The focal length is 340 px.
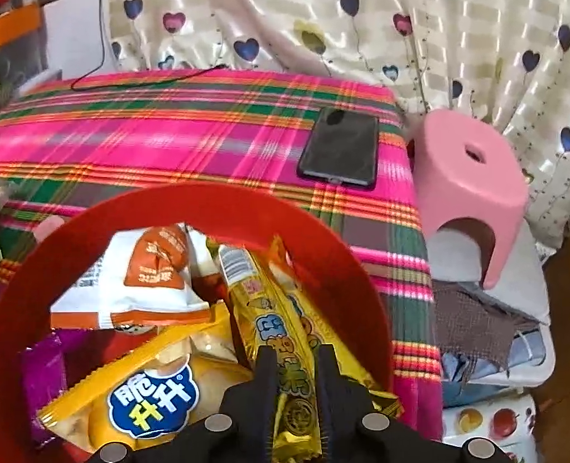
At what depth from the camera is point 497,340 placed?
47.4cm

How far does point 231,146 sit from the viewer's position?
36.1 cm

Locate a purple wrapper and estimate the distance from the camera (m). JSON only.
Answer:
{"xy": [41, 378], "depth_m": 0.133}

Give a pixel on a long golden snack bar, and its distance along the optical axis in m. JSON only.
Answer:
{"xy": [278, 334], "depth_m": 0.140}

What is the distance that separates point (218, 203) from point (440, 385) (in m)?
0.187

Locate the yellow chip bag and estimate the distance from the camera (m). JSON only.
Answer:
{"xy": [144, 400], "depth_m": 0.113}

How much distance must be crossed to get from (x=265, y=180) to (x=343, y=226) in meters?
0.088

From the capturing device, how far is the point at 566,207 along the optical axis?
582 mm

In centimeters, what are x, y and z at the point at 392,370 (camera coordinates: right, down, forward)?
(4.6, 5.9, 13.3)

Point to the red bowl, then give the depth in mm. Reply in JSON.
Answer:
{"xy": [10, 311], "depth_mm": 154}

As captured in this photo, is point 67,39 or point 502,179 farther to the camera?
point 67,39

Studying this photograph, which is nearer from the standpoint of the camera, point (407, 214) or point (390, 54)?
point (407, 214)

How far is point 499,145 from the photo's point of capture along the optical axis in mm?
530

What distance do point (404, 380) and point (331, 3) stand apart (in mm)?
596

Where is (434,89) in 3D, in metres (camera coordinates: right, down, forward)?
(0.296, -0.293, 0.607)

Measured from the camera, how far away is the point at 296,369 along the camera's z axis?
12.8cm

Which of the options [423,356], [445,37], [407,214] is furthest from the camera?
[445,37]

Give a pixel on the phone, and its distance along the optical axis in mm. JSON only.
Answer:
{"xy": [342, 147], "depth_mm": 353}

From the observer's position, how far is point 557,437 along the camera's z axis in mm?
569

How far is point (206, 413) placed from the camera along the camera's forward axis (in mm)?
112

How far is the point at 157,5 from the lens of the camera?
0.545 m

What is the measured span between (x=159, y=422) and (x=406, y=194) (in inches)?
11.28
